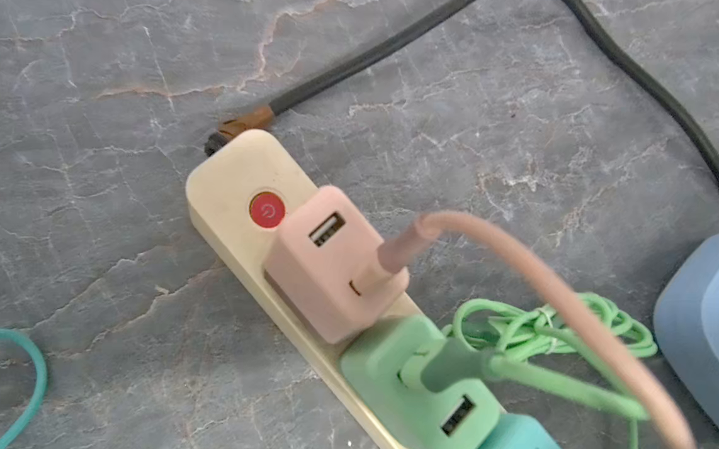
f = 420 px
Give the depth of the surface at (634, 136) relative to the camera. 29.0 cm.
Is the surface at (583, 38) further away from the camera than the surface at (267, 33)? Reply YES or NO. YES.
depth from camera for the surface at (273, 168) 18.0 cm.
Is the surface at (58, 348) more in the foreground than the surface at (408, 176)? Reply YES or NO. YES.
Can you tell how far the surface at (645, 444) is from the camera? 23.0 cm.
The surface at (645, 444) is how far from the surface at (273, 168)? 23.5 cm.
